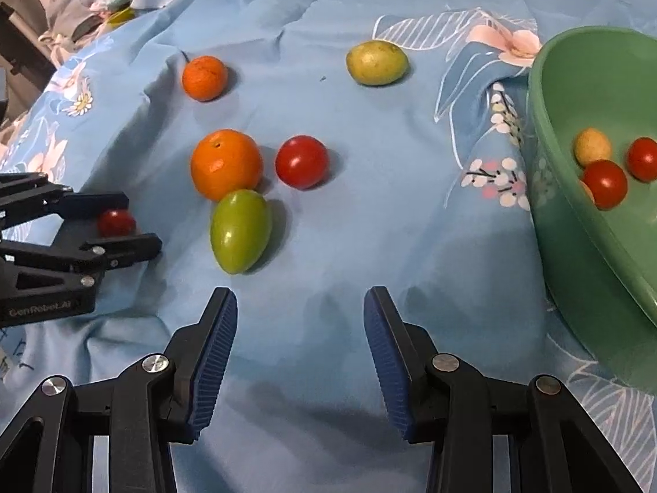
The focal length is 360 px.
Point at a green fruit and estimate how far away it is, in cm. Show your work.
Pixel: (239, 231)
Edge pixels: (240, 189), (240, 272)
Apparent span = 272 - 189 = 83 px
Physical span ≈ 4.4 cm
Depth = focal length · physical span / apparent span = 360 · 4.4 / 83 = 19.1 cm
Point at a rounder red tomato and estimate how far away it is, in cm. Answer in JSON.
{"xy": [606, 181], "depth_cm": 14.1}
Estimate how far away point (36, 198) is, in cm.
18.5
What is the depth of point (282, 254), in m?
0.20
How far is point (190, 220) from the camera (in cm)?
22.8
